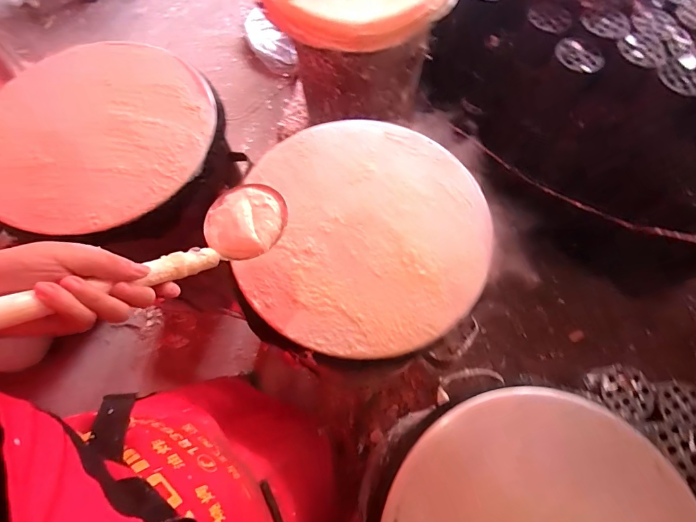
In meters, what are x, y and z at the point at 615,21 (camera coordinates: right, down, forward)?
(0.603, -0.540, 0.876)

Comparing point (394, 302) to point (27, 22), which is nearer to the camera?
point (394, 302)

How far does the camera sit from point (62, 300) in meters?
0.277

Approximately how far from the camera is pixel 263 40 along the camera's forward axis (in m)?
1.705

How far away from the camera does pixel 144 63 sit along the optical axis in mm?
697

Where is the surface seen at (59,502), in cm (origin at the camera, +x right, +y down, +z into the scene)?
(-15.6, 13.1, 21.9)

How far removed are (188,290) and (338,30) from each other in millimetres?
622

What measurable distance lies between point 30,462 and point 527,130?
1115mm

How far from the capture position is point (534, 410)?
473 mm

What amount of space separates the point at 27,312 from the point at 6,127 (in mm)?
557

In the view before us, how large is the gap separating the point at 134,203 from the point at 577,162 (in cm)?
105.6

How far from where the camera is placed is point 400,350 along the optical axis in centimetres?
51.4

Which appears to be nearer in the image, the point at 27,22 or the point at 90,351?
the point at 90,351

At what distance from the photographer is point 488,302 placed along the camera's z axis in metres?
1.328

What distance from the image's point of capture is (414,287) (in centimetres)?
53.6

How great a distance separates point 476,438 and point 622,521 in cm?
16.9

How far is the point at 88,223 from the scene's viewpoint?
57.4 centimetres

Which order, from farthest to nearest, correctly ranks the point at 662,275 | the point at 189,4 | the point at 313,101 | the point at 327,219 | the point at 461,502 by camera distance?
the point at 189,4 > the point at 662,275 > the point at 313,101 > the point at 327,219 > the point at 461,502

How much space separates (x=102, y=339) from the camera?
1.323m

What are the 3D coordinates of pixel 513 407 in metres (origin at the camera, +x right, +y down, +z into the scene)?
(0.201, 0.178, 0.476)

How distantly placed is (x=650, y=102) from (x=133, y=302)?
3.530ft

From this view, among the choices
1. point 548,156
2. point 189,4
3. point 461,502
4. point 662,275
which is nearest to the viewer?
point 461,502

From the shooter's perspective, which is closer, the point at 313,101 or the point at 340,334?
the point at 340,334
